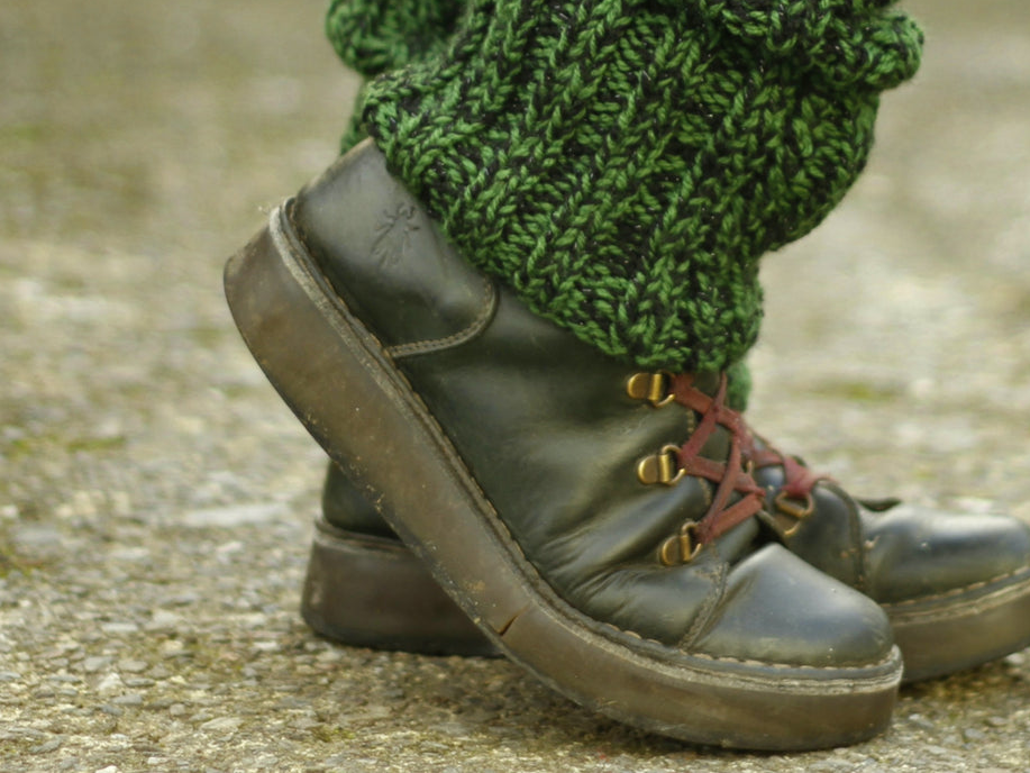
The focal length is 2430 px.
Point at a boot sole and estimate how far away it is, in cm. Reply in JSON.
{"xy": [433, 621], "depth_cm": 90.4}
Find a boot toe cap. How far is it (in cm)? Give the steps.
Position in the image: (795, 617)
Edges: (719, 602), (891, 636)
Span in pixels = √((891 − 719)² + (636 − 602)²) = 175 px
Real span ≈ 6.1 cm
Depth = focal length × real span / span in pixels = 2430 × 6.1 / 175 = 84.7 cm
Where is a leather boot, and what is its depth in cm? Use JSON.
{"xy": [819, 519], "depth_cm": 90.7}
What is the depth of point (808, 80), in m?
0.832
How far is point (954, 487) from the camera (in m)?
1.108
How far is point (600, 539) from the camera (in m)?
0.843
